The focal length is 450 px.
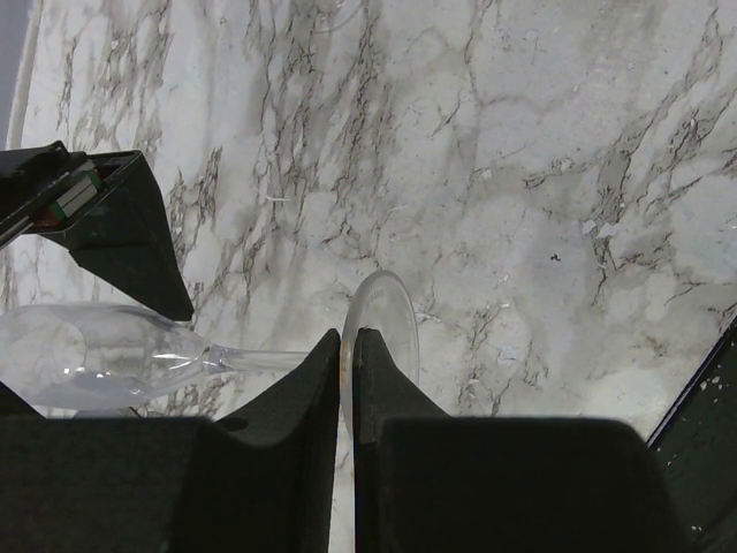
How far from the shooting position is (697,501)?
0.788 feet

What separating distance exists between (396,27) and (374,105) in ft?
0.171

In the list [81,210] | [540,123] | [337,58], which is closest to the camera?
[81,210]

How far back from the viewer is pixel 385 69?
30.8 cm

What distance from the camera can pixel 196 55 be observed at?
392 millimetres

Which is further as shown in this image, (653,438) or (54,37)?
(54,37)

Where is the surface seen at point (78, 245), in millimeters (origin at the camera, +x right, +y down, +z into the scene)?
(-143, -18, 217)

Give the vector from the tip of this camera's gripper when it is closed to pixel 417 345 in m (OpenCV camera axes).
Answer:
(0.038, 0.024, 0.159)

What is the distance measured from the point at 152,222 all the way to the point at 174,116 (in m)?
0.249

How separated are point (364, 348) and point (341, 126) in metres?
0.246

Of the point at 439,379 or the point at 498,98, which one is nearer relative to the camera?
the point at 498,98

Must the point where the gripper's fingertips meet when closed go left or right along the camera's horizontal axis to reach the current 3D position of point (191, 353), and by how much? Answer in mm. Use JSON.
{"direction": "left", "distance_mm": 74}

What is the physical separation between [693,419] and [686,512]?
5.2 centimetres

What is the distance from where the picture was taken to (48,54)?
1.646 ft

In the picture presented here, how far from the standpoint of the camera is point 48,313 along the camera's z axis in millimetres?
217

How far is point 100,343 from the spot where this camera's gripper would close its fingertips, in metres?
0.129

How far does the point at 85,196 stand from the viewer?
17.7 cm

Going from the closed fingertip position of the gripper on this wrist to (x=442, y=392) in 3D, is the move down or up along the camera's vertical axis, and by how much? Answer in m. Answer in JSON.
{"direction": "down", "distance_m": 0.056}

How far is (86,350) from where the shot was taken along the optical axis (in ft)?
0.666

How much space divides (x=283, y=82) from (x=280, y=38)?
0.034 meters

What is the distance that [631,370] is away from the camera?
0.826 ft

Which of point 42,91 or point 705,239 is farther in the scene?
point 42,91

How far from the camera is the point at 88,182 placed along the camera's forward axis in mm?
179

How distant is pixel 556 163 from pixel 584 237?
4.6 centimetres

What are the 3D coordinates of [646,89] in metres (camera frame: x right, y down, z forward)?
(0.146, -0.103, 0.238)

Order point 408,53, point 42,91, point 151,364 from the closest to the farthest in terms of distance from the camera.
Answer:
point 151,364 < point 408,53 < point 42,91

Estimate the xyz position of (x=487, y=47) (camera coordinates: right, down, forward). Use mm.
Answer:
(70, -144, 275)
